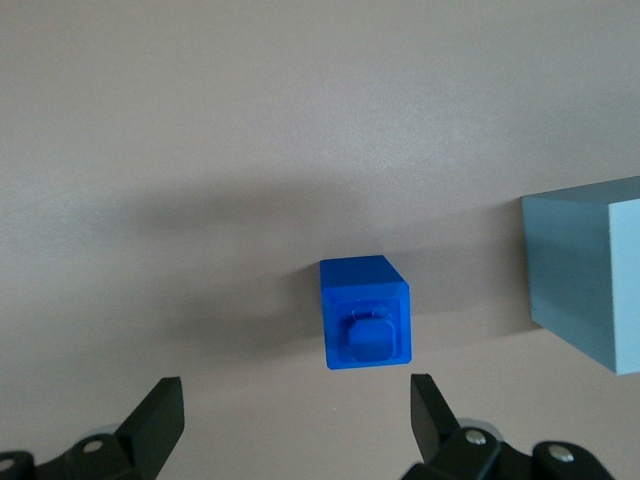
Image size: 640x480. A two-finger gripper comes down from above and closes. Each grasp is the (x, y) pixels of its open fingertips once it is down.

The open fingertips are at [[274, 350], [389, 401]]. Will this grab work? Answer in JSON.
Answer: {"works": false, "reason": "slips"}

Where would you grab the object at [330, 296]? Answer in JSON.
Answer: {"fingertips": [[302, 320], [424, 311]]}

